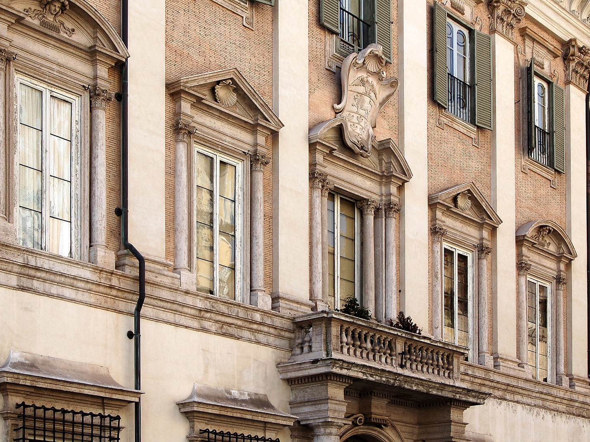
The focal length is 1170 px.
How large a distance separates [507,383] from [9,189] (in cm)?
1118

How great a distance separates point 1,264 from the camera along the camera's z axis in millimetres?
13327

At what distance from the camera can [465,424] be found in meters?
19.2

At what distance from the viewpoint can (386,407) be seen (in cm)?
1846

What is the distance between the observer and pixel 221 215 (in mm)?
17023

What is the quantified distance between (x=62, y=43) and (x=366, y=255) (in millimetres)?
6873

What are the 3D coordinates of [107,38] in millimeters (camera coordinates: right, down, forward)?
(-2441, -2378, 15219)

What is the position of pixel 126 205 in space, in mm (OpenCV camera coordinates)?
(-2178, -199, 15132)

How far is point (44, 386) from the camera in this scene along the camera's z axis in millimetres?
13151

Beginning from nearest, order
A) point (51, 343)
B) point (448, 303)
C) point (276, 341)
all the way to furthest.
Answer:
point (51, 343)
point (276, 341)
point (448, 303)

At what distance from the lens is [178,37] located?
16589 millimetres

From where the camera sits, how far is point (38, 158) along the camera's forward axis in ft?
47.6

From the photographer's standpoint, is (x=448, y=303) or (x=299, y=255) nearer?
(x=299, y=255)

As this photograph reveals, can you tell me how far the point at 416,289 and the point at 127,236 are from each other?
6.63 meters

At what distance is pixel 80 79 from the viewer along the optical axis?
591 inches

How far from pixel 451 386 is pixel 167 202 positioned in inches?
225

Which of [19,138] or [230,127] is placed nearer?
[19,138]

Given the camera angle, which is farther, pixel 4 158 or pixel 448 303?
pixel 448 303

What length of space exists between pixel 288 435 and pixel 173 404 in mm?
2331

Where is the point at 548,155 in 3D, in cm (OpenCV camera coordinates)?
(539, -140, 2478)

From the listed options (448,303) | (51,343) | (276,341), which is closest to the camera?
(51,343)

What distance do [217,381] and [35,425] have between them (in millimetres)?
3381

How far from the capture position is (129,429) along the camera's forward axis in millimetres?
14506
